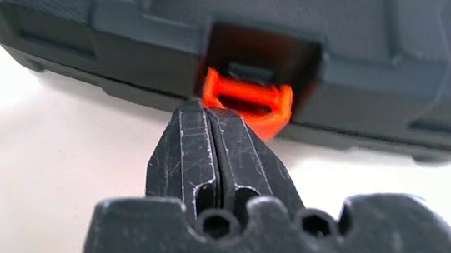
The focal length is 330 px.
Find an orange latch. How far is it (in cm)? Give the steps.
Pixel: (248, 97)
Endpoints: (202, 96), (290, 116)
Size in the image = sqrt((290 - 202)^2 + (116 - 96)^2) = 90 px
Physical size ≈ 3.0 cm
Depth = focal length * physical size / size in the image = 330 * 3.0 / 90 = 11.0 cm
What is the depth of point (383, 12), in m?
0.103
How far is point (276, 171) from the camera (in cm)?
6.7
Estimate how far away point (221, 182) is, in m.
0.066
